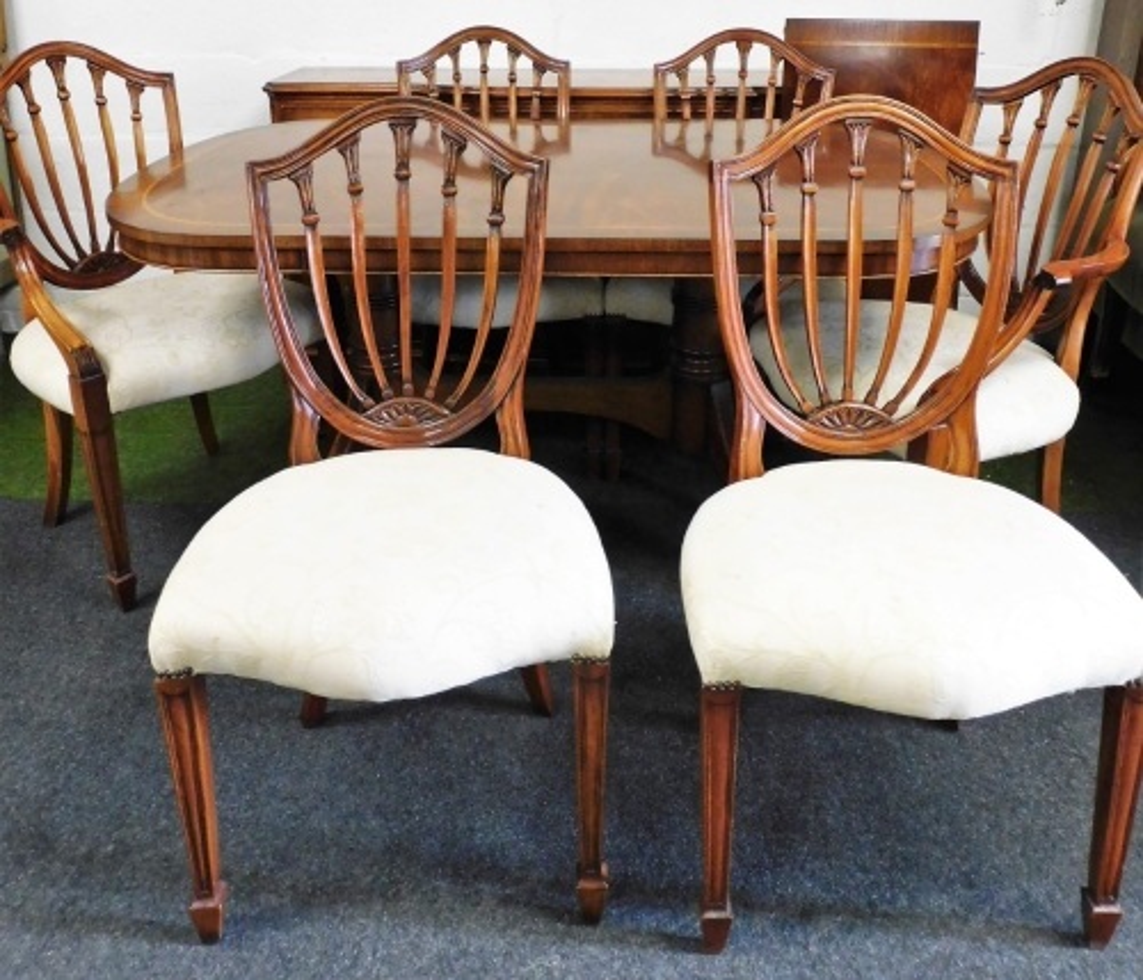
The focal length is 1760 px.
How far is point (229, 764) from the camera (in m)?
2.68
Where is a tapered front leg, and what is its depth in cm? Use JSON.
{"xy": [195, 793], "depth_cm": 227.7}
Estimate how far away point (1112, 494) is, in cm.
355.1
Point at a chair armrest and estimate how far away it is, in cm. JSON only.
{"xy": [1082, 266], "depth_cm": 260.6}
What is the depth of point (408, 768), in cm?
267.0
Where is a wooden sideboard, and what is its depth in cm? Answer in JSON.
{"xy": [382, 81], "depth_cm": 392.4}
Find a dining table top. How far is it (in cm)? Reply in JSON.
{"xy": [588, 195], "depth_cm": 287.1}
